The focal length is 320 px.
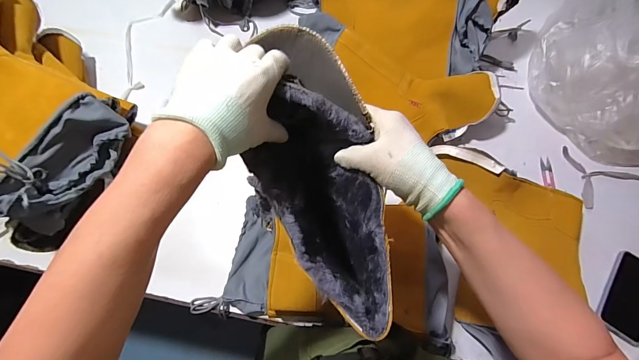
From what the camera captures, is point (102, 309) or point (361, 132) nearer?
point (102, 309)

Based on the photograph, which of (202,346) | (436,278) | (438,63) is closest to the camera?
(436,278)

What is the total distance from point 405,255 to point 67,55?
82.4 cm

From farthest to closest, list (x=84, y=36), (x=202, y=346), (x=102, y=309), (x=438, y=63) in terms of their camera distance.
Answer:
(x=202, y=346) > (x=84, y=36) > (x=438, y=63) > (x=102, y=309)

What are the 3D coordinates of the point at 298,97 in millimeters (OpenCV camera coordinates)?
(-20, -76, 290)

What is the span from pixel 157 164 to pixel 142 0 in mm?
978

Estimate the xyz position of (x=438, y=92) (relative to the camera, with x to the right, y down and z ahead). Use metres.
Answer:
(0.246, -0.181, 0.655)

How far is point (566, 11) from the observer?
72.2 centimetres

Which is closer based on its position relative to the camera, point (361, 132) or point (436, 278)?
point (361, 132)

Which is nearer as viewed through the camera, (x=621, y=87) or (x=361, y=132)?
(x=361, y=132)

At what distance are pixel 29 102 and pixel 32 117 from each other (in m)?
0.024

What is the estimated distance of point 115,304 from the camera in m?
0.217

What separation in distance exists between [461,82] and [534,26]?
36.9cm

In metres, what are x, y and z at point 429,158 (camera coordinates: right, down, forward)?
(0.099, -0.020, 0.284)

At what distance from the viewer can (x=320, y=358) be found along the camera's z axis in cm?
40.0

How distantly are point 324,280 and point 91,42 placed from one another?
0.928 m

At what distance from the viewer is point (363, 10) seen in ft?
2.185

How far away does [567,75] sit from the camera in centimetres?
61.4

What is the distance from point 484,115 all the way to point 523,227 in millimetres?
230

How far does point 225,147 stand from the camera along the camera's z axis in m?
0.237

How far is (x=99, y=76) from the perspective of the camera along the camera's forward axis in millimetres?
787

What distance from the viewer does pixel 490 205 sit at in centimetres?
59.7

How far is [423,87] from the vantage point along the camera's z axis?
2.154ft
